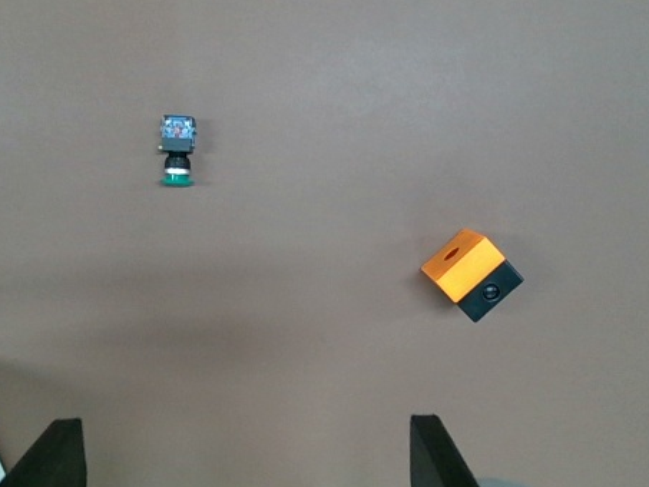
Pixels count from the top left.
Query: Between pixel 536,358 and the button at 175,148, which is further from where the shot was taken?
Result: Pixel 536,358
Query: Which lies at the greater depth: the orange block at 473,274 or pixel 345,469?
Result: Pixel 345,469
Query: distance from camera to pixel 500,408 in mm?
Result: 713 millimeters
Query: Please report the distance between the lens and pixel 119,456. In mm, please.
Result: 694 millimeters
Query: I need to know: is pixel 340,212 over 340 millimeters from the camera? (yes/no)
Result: Yes
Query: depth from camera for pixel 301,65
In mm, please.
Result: 631 millimeters
